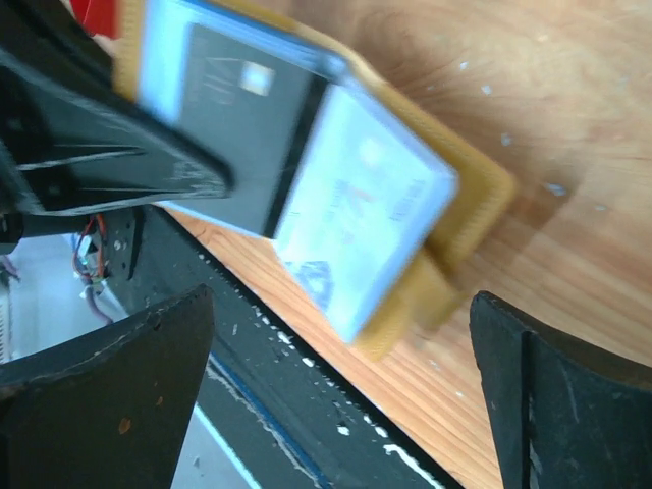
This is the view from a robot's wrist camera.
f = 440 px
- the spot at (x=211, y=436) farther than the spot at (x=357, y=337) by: 17 centimeters
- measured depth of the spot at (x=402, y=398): 21 centimeters
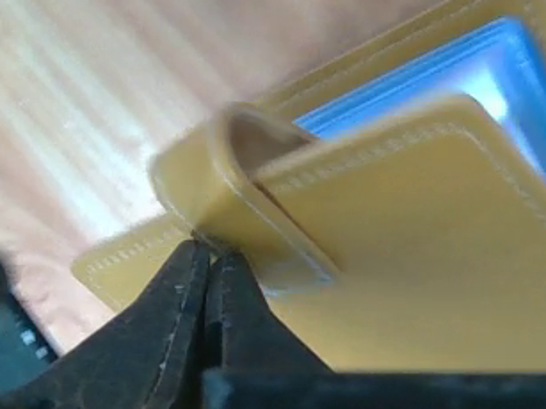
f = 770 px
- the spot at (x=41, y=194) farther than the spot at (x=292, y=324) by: 11 centimeters
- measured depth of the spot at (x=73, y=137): 25 centimeters
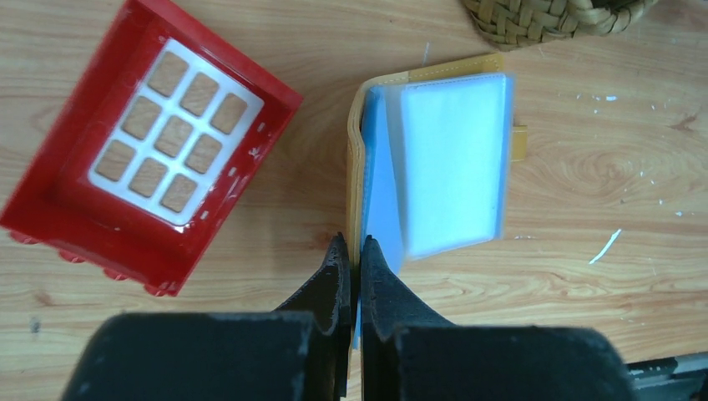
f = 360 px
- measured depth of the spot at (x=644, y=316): 30 centimeters
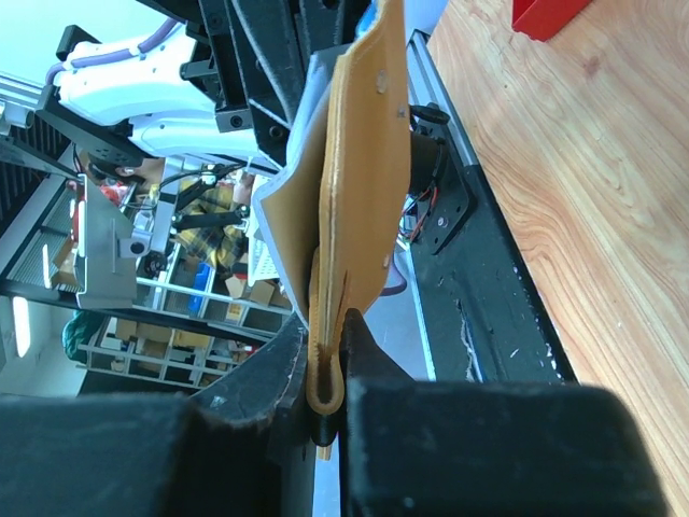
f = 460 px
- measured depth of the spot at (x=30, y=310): 417 centimeters
